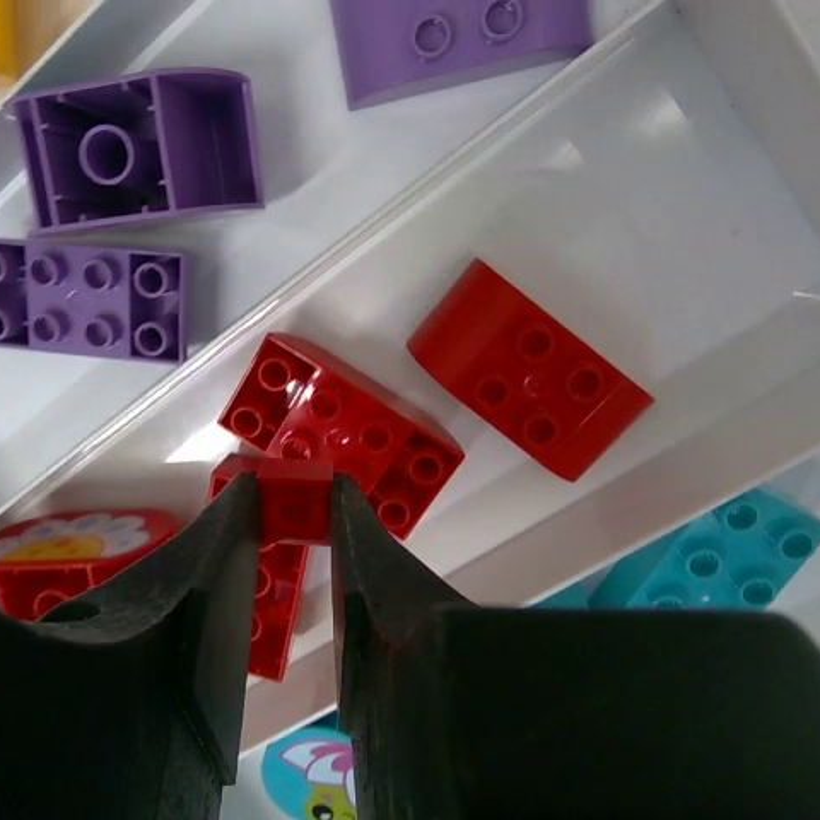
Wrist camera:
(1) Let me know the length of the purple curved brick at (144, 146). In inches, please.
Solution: 2.4 inches
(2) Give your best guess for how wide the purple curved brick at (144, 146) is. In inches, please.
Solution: 1.3 inches
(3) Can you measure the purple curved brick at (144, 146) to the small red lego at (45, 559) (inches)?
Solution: 4.5 inches
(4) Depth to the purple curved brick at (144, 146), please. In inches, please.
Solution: 6.3 inches
